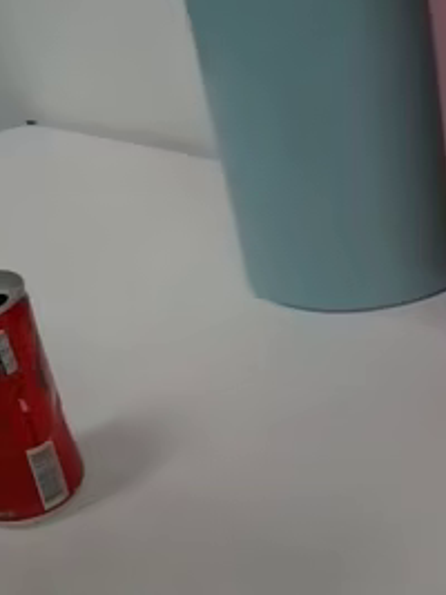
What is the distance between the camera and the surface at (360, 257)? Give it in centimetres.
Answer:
48.1 cm
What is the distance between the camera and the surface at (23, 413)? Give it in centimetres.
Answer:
35.6 cm
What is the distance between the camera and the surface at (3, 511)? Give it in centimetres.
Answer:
37.4 cm
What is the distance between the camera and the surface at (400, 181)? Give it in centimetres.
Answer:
46.2 cm
